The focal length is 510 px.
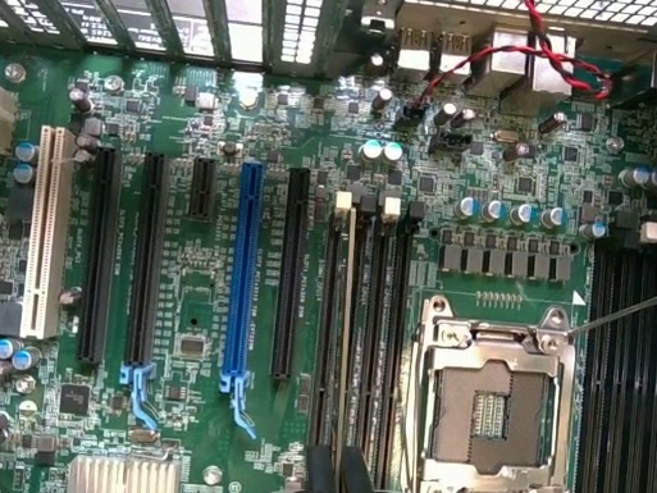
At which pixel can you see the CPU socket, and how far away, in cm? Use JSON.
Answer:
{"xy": [491, 401], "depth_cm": 23.0}

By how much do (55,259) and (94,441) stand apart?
8.0cm

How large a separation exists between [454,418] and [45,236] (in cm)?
19.1

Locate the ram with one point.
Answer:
(346,306)

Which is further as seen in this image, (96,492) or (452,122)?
(452,122)

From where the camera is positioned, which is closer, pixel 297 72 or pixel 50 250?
pixel 50 250

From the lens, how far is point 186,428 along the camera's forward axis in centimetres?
21.3

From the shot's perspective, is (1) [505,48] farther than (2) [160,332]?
No

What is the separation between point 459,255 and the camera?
22.7 cm

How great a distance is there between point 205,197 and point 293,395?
0.309ft

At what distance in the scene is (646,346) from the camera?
0.784ft

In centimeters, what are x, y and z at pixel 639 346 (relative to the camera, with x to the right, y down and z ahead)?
(14.2, 4.6, 23.6)

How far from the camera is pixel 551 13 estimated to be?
205 mm

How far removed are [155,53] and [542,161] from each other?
7.14 inches

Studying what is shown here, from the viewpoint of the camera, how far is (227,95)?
0.225m

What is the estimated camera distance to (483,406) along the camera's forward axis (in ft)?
0.751

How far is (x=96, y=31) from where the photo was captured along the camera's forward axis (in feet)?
0.663

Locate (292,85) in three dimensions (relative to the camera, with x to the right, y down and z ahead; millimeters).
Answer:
(-16, -72, 229)

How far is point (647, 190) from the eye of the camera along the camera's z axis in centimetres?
24.8
